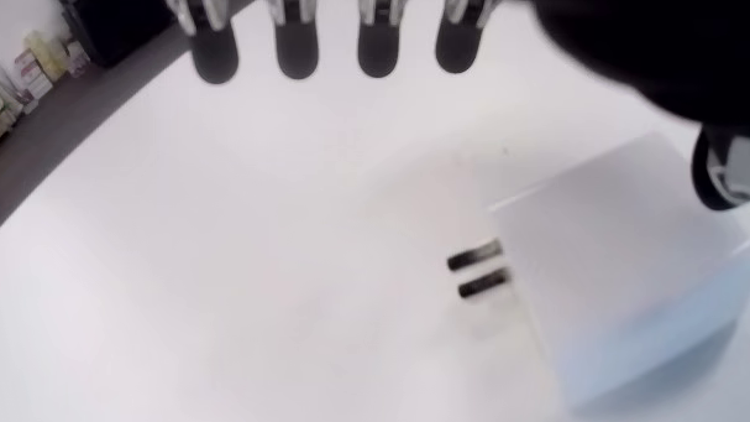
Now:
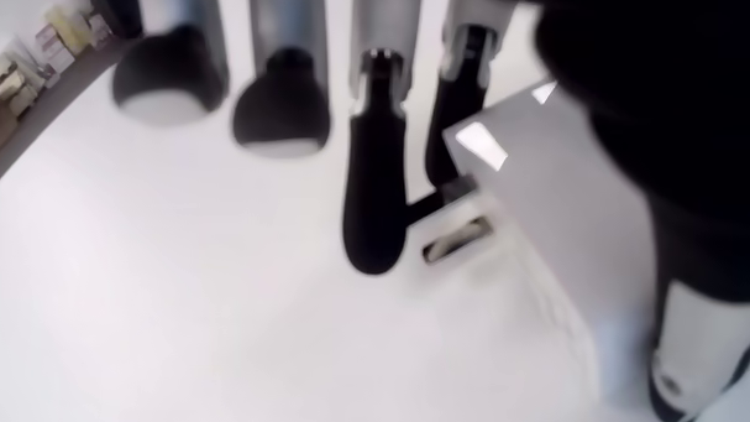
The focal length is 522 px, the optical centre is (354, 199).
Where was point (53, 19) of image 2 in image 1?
[32, 44]
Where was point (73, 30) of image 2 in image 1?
[51, 56]
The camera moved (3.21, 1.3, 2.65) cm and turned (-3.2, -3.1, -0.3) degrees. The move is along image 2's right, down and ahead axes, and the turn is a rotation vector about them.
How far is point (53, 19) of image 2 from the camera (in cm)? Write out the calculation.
Match in image 1: (32, 44)
Lens distortion: too large to triangulate
Depth ≈ 535.3 cm
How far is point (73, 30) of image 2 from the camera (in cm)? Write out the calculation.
Match in image 1: (51, 56)
Lens distortion: too large to triangulate
Depth ≈ 544.1 cm
